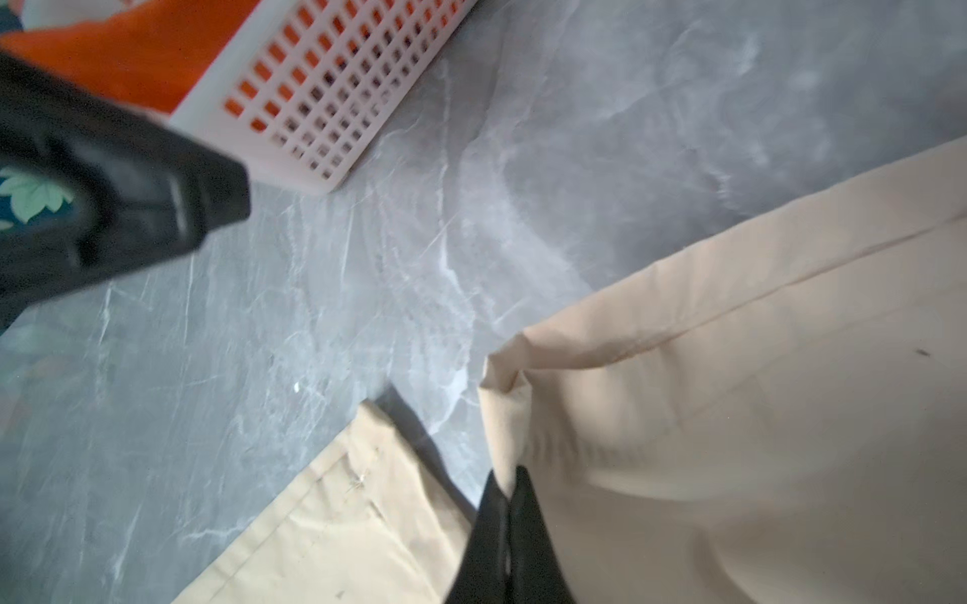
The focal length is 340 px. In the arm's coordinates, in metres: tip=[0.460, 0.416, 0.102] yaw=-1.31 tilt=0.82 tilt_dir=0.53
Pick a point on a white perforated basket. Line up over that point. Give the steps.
White perforated basket: at (300, 91)
Where the gripper would land: (546, 451)
Offset right in the picture ≈ -0.109 m
Offset up in the picture ≈ 0.168 m
Picture right, in the arm's axes = (cos(yaw), sin(yaw)) = (cos(-1.31), sin(-1.31)) = (0.258, -0.966)
Picture up, in the arm's axes = (-sin(yaw), cos(yaw)) = (0.966, 0.258)
Move = offset right × picture right + offset up × picture up = -0.109 × (0.258, -0.966) + 0.168 × (0.966, 0.258) = (0.134, 0.149) m
Target = tip + move = (0.460, 0.416) + (0.134, 0.149) = (0.594, 0.565) m
Distance to move = √(0.134² + 0.149²) = 0.200 m
Lined up before moving (within 0.02 m)? 0.200 ≥ 0.02, so no
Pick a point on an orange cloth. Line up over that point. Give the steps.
Orange cloth: at (136, 57)
Where the gripper would land: (546, 451)
Offset right in the picture ≈ -0.161 m
Offset up in the picture ≈ 0.161 m
Picture right, in the arm's axes = (cos(yaw), sin(yaw)) = (cos(-1.31), sin(-1.31)) = (0.258, -0.966)
Picture up, in the arm's axes = (-sin(yaw), cos(yaw)) = (0.966, 0.258)
Move = offset right × picture right + offset up × picture up = -0.161 × (0.258, -0.966) + 0.161 × (0.966, 0.258) = (0.114, 0.197) m
Target = tip + move = (0.460, 0.416) + (0.114, 0.197) = (0.574, 0.613) m
Distance to move = √(0.114² + 0.197²) = 0.228 m
Lined up before moving (within 0.02 m)? 0.228 ≥ 0.02, so no
